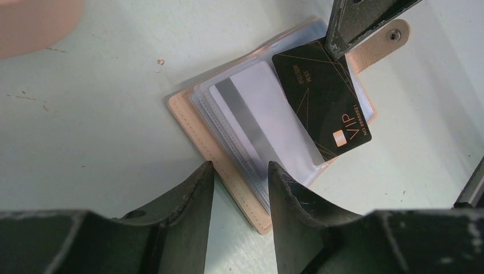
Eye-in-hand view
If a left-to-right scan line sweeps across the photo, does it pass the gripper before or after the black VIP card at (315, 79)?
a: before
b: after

a

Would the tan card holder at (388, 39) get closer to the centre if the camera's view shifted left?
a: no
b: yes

a

